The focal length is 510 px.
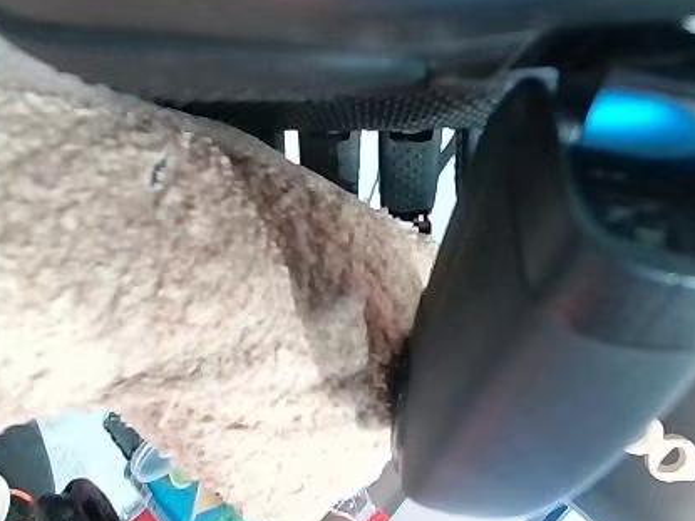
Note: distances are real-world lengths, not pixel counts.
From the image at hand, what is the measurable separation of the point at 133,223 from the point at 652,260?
74mm

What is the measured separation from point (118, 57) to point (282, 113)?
0.081 ft

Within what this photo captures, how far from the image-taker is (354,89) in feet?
0.23

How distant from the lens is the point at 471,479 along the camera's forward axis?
0.271 ft

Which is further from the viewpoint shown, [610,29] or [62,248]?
[62,248]

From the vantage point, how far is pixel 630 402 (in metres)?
0.07

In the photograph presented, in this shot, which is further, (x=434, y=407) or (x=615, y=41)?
(x=434, y=407)

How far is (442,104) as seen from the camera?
0.08 m

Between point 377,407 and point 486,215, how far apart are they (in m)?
0.04

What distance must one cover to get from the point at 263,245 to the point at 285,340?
0.02m

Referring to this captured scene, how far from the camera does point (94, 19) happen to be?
5.7cm

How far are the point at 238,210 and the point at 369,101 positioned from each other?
0.03m

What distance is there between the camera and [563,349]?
6.1cm

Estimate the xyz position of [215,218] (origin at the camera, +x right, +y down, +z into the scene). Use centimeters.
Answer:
(-2.3, -0.7, 8.7)

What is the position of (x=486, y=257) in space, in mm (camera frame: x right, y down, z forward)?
(18, 0, 66)

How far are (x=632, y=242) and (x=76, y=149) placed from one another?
79 millimetres

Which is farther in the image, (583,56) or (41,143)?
(41,143)

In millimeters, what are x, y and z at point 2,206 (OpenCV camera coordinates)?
(-51, -8, 76)

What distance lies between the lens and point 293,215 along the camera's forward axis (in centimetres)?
9.1

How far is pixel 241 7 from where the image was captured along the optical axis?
0.05 meters

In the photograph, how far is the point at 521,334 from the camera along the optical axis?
0.205 feet
